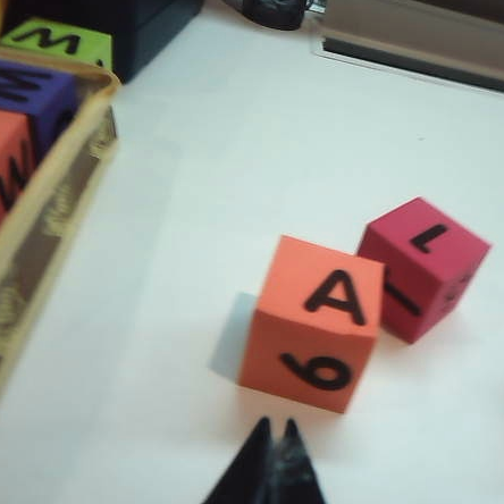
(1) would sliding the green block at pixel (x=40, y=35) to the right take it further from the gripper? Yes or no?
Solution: no
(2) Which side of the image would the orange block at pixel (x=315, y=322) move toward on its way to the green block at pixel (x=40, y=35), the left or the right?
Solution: left
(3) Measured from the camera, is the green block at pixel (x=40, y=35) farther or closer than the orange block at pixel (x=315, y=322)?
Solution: farther
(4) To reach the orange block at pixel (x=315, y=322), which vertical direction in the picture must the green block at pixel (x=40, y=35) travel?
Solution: down
